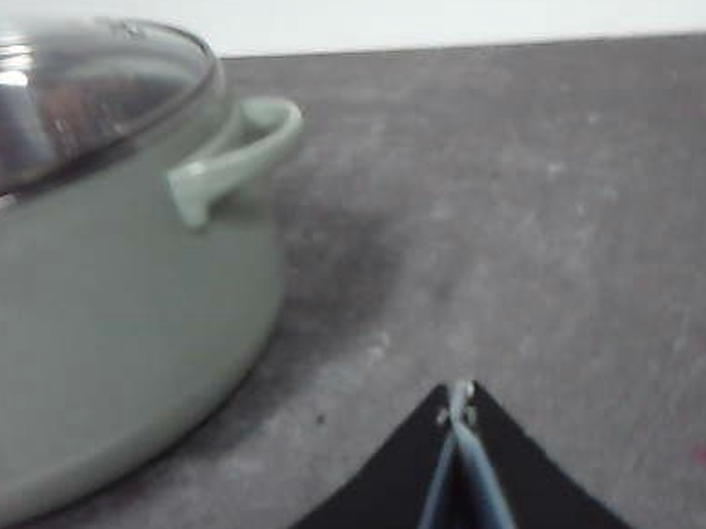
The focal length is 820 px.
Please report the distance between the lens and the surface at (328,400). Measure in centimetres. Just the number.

37

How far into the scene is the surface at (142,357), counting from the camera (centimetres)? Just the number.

31

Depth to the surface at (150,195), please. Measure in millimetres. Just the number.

304

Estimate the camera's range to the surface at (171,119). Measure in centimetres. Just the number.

32

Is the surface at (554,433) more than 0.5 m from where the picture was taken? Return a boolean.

False

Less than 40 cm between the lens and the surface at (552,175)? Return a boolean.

False

